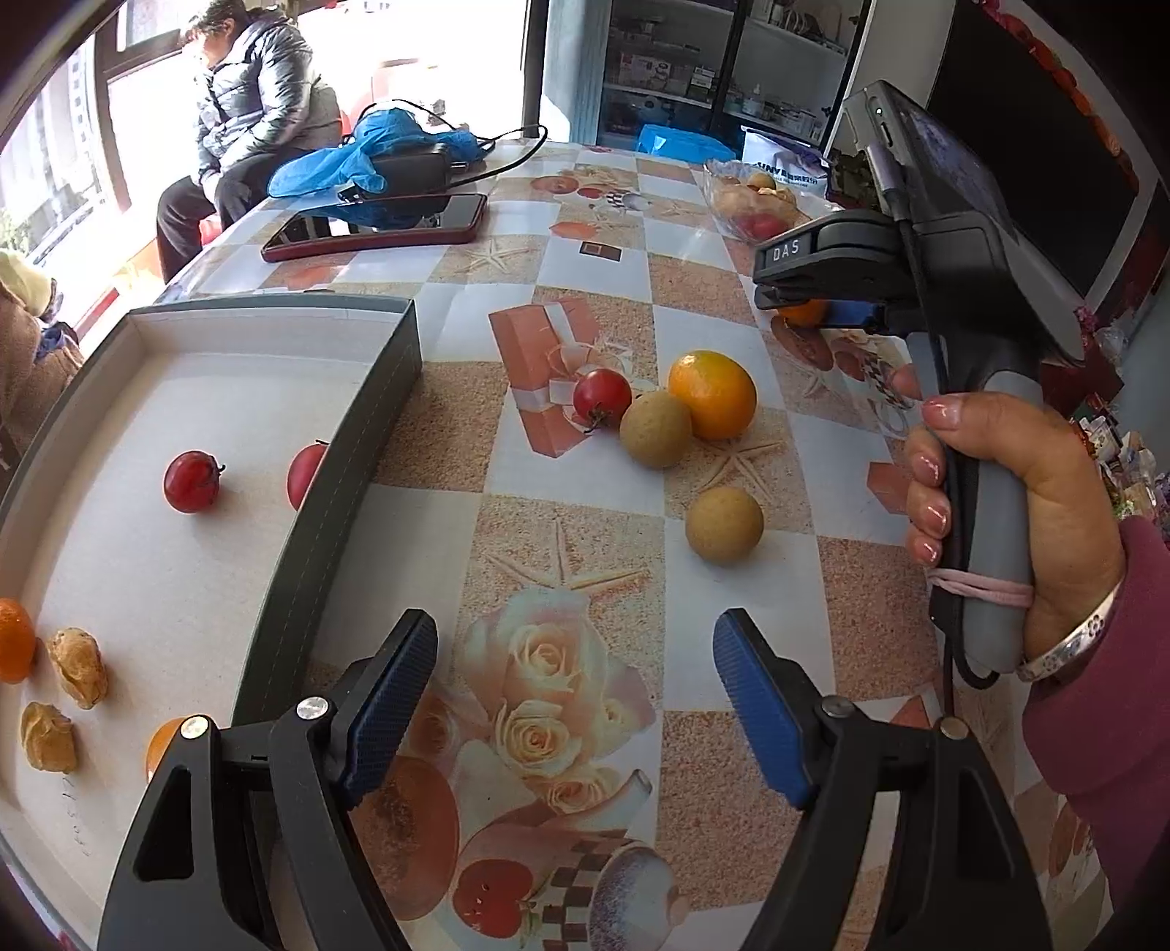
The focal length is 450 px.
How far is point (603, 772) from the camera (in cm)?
10.8
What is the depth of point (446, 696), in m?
0.12
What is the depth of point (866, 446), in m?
0.19
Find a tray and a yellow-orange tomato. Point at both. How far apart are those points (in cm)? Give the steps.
Tray: pixel (201, 612), depth ≈ 11.1 cm
Yellow-orange tomato: pixel (708, 381), depth ≈ 15.5 cm
Difference in the image plane ≈ 19.5 cm
Depth difference = 15.5 - 11.1 = 4.4 cm
Distance = √(difference in the image plane² + depth difference²) = √(19.5² + 4.4²) = 20.0 cm
